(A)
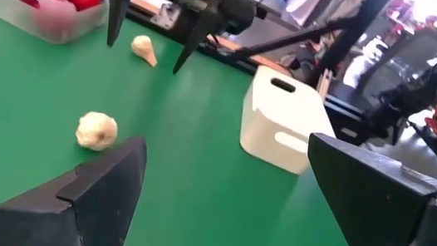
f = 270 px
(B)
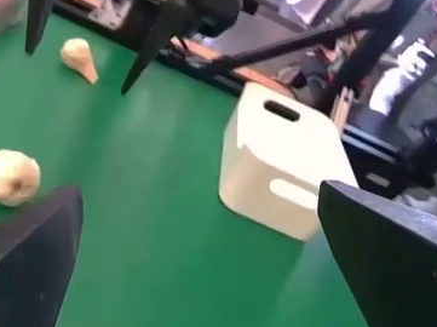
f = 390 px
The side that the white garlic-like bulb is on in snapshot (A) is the left.
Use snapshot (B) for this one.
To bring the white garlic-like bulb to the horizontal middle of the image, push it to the right.
